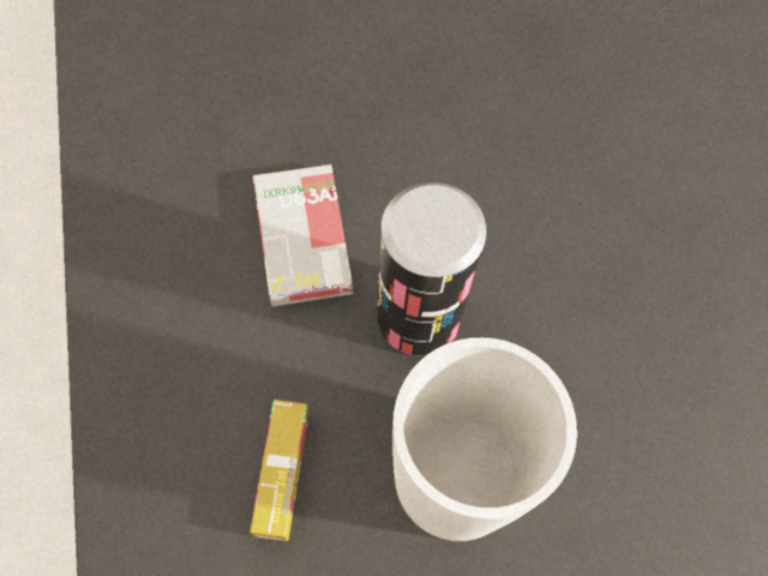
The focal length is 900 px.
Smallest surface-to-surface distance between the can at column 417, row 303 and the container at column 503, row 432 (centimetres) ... 3.5
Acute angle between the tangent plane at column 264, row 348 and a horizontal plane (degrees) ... 0
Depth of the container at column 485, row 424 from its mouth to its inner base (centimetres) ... 12.3
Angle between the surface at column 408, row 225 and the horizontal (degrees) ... 0
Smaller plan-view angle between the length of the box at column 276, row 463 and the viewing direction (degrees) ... 4
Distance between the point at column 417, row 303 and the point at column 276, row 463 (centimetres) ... 12.8
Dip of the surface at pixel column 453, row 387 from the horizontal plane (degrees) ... 88
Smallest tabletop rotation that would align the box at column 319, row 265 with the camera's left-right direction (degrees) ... 80
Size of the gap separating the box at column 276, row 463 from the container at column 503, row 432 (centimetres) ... 5.6
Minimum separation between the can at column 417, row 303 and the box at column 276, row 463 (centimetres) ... 6.5
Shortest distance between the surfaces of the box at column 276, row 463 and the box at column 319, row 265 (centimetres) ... 6.7
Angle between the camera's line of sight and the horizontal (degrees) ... 68
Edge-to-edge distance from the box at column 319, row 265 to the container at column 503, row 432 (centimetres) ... 9.6
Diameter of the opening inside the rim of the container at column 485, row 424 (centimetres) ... 7.6
